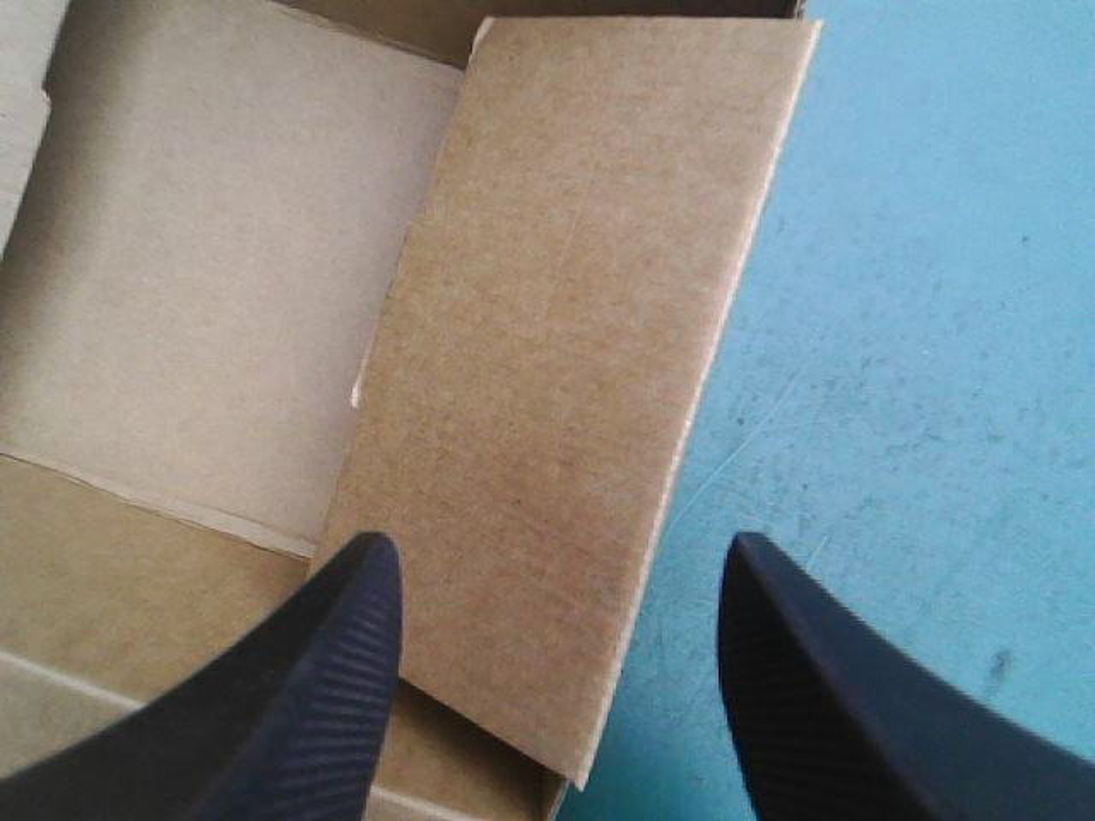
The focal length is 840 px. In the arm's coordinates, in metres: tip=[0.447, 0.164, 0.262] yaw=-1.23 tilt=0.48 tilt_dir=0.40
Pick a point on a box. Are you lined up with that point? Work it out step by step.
Box: pixel (233, 178)
Going straight down, the gripper lands at: (559, 519)
Error right in the image ≈ -0.117 m
Error up in the image ≈ 0.117 m
Image right, in the arm's axes = (cos(yaw), sin(yaw)) = (cos(-1.23), sin(-1.23)) = (0.334, -0.942)
Image up, in the arm's axes = (-sin(yaw), cos(yaw)) = (0.942, 0.334)
Move = error right × image right + error up × image up = -0.117 × (0.334, -0.942) + 0.117 × (0.942, 0.334) = (0.071, 0.149) m
Target = tip + move = (0.447, 0.164) + (0.071, 0.149) = (0.518, 0.313) m
Distance to move = √(0.071² + 0.149²) = 0.165 m
Lined up (within 0.02 m)? 0.165 ≥ 0.02, so no
